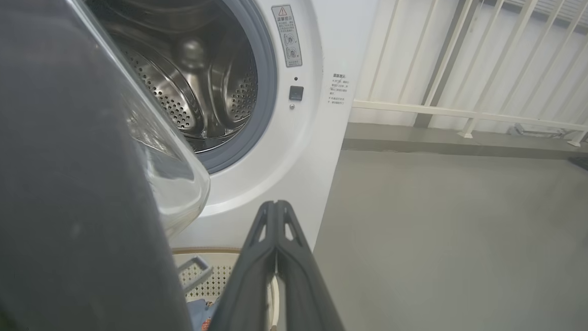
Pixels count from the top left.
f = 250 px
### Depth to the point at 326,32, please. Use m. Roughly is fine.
Roughly 0.34 metres.

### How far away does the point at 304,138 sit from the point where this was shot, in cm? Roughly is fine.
Roughly 42 centimetres.

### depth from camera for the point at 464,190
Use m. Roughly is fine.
Roughly 1.09 metres.

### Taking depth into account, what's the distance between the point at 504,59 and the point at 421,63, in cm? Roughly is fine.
Roughly 37 centimetres.

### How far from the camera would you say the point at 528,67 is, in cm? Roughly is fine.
Roughly 125 centimetres.

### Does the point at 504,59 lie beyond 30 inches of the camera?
Yes.

